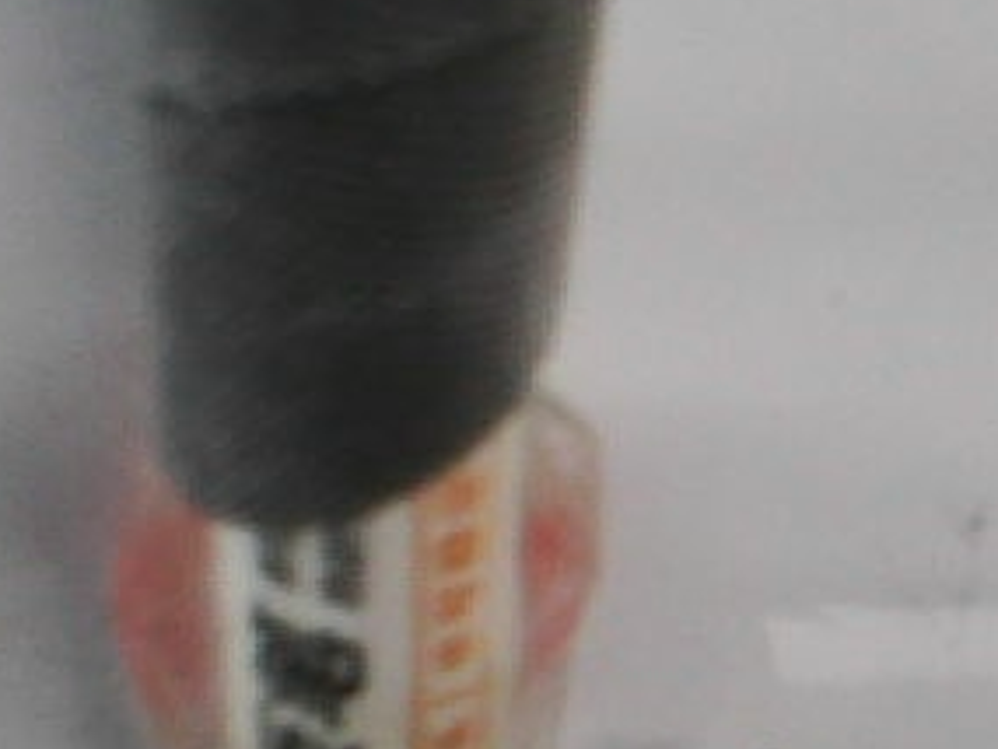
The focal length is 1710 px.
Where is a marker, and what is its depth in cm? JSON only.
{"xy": [355, 547], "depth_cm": 8.5}
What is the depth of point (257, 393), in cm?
8.1
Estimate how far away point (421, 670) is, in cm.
9.0
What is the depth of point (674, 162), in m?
0.100
